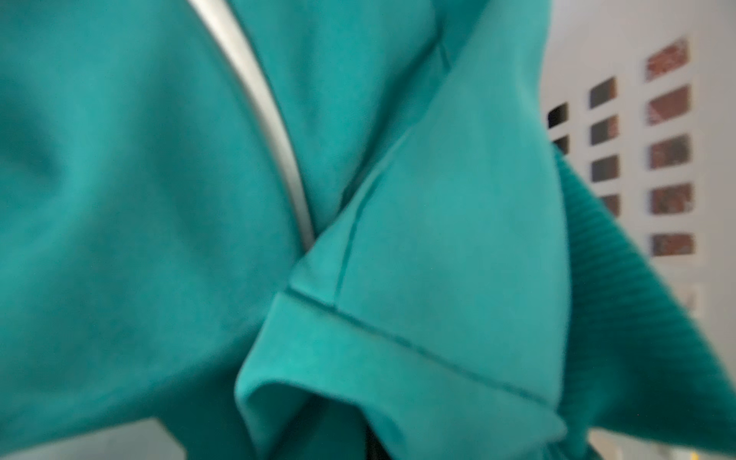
[INFO] depth at the surface at [84, 209]: 5.4 cm
[INFO] the surface at [349, 423] depth value: 6.9 cm
[INFO] the surface at [327, 405] depth from viewpoint: 7.1 cm
[INFO] the surface at [84, 57] depth value: 5.4 cm
[INFO] the surface at [349, 423] / the surface at [327, 405] distance: 0.7 cm
[INFO] the surface at [349, 94] observed depth: 6.9 cm
[INFO] distance from camera to the surface at [343, 45]: 6.7 cm
